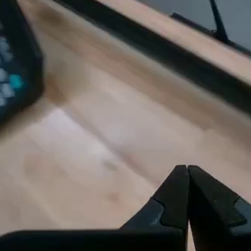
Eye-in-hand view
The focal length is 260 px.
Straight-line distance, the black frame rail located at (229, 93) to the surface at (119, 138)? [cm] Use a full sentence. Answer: The estimated distance from the surface at (119, 138) to the black frame rail located at (229, 93) is 11 centimetres.
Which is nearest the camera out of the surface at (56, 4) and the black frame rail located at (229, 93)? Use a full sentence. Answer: Of the black frame rail located at (229, 93) and the surface at (56, 4), the one nearer the lens is the black frame rail located at (229, 93).
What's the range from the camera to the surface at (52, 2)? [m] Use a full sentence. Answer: In camera coordinates, the surface at (52, 2) has a depth of 0.32 metres.
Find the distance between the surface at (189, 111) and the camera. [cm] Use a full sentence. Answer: The distance from the camera to the surface at (189, 111) is 23 centimetres.
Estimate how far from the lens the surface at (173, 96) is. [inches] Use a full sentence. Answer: The depth of the surface at (173, 96) is 9 inches.
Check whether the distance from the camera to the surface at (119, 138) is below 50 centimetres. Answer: yes
